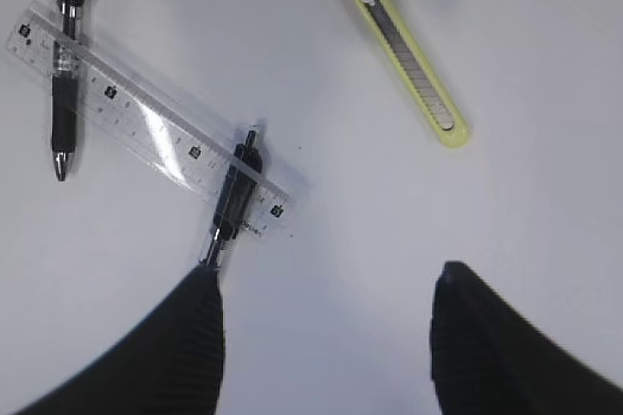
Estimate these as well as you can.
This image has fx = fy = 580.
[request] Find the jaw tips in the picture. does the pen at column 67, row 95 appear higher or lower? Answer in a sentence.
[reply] The pen at column 67, row 95 is higher in the picture.
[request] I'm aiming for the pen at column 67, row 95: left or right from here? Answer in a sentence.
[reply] The lateral correction needed for the pen at column 67, row 95 is to the left.
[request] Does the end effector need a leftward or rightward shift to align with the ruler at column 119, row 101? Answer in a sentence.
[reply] To reach the ruler at column 119, row 101, the hand has to go left.
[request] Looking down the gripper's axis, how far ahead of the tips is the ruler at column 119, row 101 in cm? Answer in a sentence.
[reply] Counting only the direction the gripper points, the ruler at column 119, row 101 is ahead of the jaw tips by 17.5 centimeters.
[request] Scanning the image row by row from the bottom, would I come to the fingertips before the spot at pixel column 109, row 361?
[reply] No.
